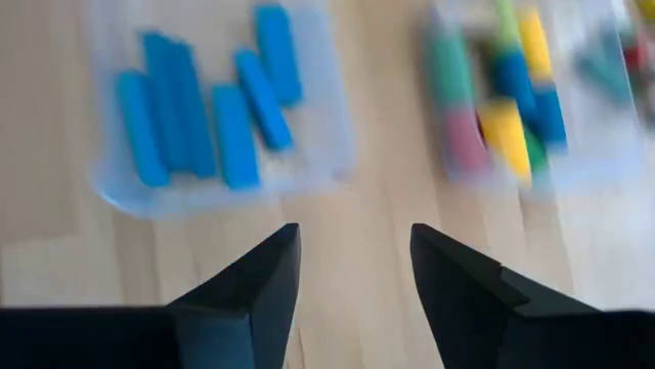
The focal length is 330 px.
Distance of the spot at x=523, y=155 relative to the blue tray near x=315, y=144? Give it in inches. 6.7 in
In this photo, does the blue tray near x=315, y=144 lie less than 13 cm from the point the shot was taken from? no
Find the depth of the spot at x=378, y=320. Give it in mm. 277 mm
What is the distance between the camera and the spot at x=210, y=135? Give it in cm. 23.0 cm
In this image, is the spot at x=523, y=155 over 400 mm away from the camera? no
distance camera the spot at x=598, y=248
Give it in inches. 13.8 in
